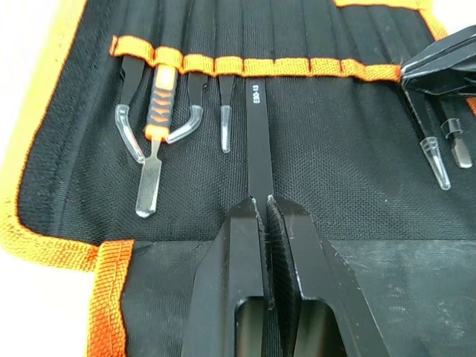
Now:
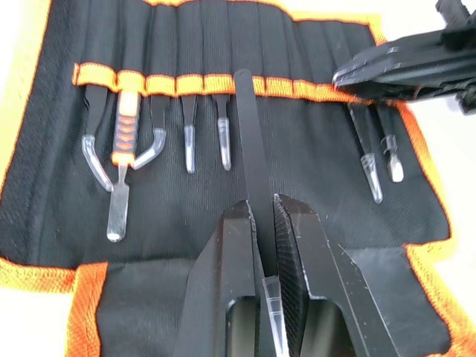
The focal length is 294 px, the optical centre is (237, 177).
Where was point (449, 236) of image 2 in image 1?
out of view
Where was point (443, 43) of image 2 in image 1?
out of view
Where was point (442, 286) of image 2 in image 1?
out of view
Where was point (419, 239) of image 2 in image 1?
out of view
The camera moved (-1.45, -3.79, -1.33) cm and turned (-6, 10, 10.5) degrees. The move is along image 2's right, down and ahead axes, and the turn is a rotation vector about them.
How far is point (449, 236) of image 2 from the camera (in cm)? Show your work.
In image 1: out of view, so can't triangulate
Depth by eye: about 15.7 cm
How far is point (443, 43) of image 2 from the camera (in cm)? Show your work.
In image 1: out of view, so can't triangulate
Depth by eye: about 14.0 cm
